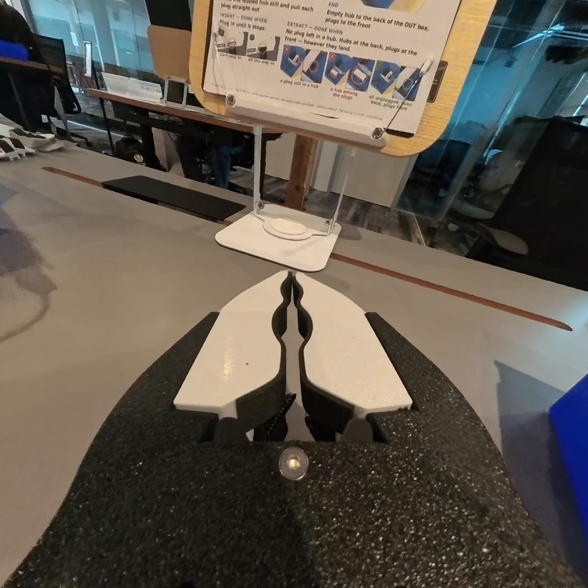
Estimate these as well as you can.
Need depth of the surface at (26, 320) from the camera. The surface at (26, 320) lies at roughly 197 millimeters from the camera.
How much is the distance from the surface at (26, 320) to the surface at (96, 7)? The direct distance between the surface at (26, 320) and the surface at (96, 7) works out to 5569 millimeters.
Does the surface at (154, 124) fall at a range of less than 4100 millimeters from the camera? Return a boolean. True
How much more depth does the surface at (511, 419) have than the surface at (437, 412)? Along the depth axis, the surface at (511, 419) lies beyond the surface at (437, 412) by 141 millimeters.
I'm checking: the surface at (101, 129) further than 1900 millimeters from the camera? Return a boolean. True
